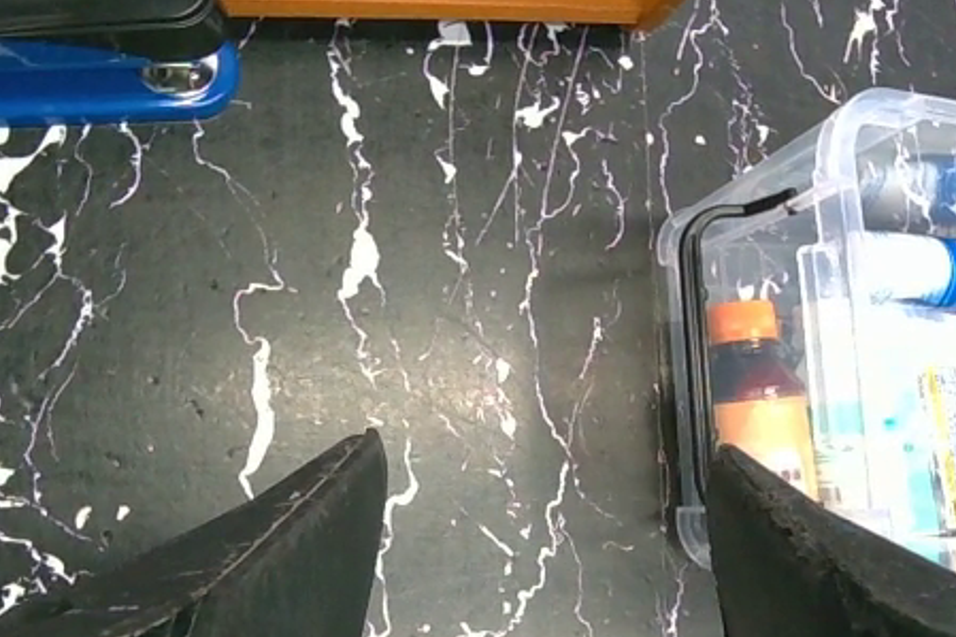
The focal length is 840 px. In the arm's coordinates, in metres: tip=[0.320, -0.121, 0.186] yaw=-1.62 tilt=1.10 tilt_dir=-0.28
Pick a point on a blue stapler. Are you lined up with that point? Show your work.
Blue stapler: pixel (101, 30)
Where the gripper would land if lowered vertically: (359, 484)
Error right in the image ≈ -0.091 m
Error up in the image ≈ 0.129 m
Image right, in the arm's axes = (cos(yaw), sin(yaw)) = (cos(-1.62), sin(-1.62)) = (-0.049, -0.999)
Image up, in the arm's axes = (-sin(yaw), cos(yaw)) = (0.999, -0.049)
Move = error right × image right + error up × image up = -0.091 × (-0.049, -0.999) + 0.129 × (0.999, -0.049) = (0.133, 0.085) m
Target = tip + move = (0.320, -0.121) + (0.133, 0.085) = (0.453, -0.036) m
Length of the move = √(0.133² + 0.085²) = 0.158 m
Lined up (within 0.02 m)? 0.158 ≥ 0.02, so no
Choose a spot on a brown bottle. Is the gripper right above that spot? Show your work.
Brown bottle: pixel (759, 390)
Where the gripper would land if lowered vertically: (359, 484)
Error right in the image ≈ 0.144 m
Error up in the image ≈ 0.036 m
Image right, in the arm's axes = (cos(yaw), sin(yaw)) = (cos(-1.62), sin(-1.62)) = (-0.049, -0.999)
Image up, in the arm's axes = (-sin(yaw), cos(yaw)) = (0.999, -0.049)
Move = error right × image right + error up × image up = 0.144 × (-0.049, -0.999) + 0.036 × (0.999, -0.049) = (0.029, -0.146) m
Target = tip + move = (0.320, -0.121) + (0.029, -0.146) = (0.349, -0.267) m
Length of the move = √(0.029² + (-0.146)²) = 0.149 m
Lined up (within 0.02 m)? 0.149 ≥ 0.02, so no
